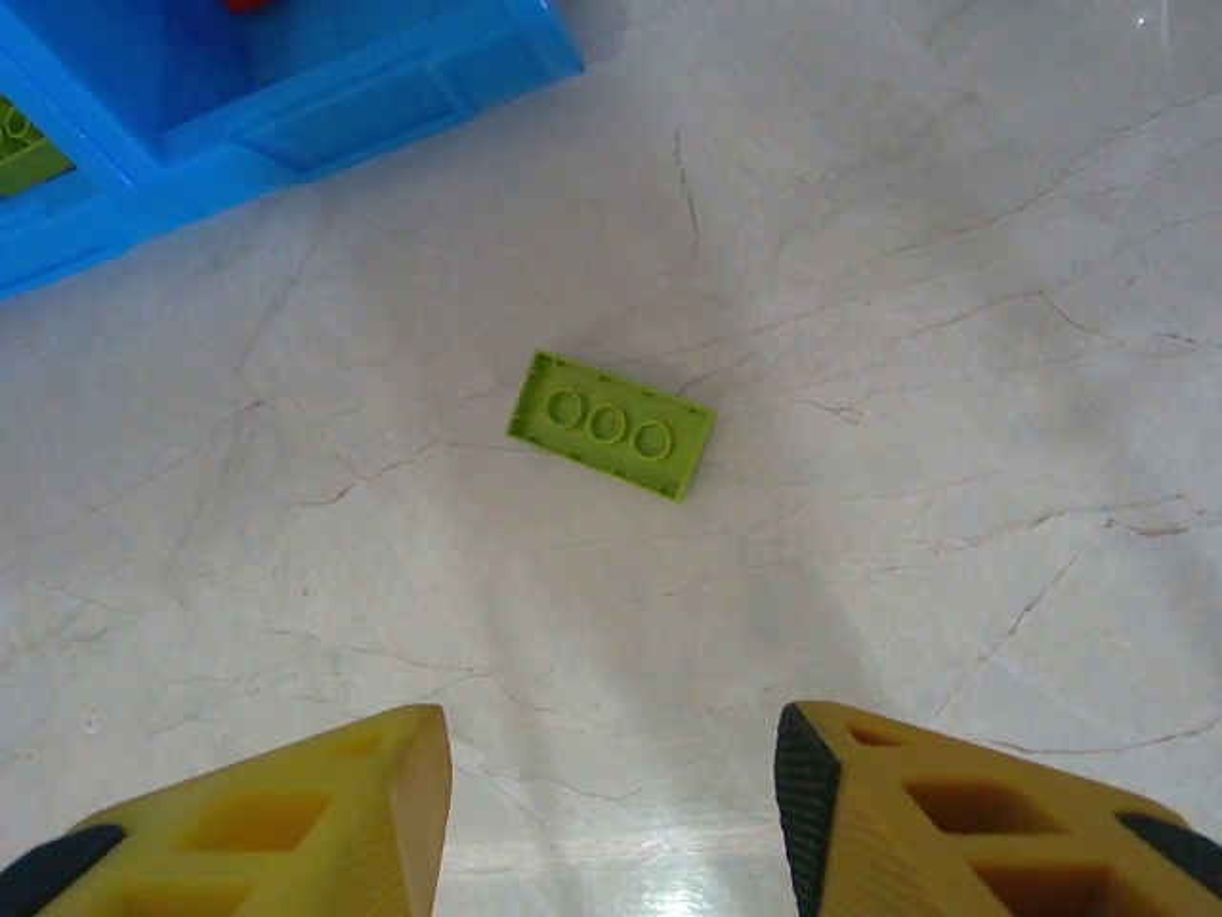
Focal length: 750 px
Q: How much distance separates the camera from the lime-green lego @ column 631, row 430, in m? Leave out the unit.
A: 0.249
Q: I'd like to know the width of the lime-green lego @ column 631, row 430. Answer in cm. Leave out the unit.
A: 3.1
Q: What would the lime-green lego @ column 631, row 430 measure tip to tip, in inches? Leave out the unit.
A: 2.6
